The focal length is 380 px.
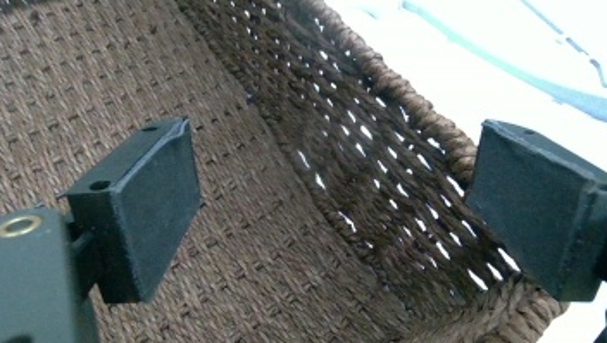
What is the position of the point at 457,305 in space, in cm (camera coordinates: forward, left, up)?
(16.0, -6.8, -5.9)

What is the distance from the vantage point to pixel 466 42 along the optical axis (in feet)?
1.116

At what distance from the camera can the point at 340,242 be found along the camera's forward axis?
0.225 m

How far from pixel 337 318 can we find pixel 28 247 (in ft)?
0.545

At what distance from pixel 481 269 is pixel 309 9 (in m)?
0.125

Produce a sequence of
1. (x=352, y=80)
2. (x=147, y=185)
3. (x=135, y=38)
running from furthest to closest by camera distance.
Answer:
(x=135, y=38), (x=352, y=80), (x=147, y=185)

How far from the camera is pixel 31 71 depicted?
266 mm

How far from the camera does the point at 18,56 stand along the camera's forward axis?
0.271 metres

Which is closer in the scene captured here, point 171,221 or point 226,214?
point 171,221

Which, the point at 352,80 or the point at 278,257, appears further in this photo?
the point at 278,257

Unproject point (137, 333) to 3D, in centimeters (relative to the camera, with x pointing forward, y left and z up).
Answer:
(18.9, 8.4, -8.2)

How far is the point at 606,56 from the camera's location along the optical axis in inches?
13.93

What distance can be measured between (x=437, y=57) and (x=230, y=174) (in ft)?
0.688

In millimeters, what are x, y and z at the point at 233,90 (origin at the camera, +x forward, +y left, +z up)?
(277, 51, 59)

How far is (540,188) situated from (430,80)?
0.812 ft

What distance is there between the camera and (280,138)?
254mm

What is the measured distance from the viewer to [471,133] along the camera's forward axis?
0.283 meters

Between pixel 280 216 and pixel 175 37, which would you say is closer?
pixel 280 216

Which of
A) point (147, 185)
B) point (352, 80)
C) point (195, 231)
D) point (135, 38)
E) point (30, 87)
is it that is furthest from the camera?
point (135, 38)

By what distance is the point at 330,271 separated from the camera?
21.5 cm

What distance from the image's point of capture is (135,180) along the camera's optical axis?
77mm

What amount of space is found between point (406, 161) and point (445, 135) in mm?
27

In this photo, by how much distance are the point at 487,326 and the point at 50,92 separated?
290 millimetres
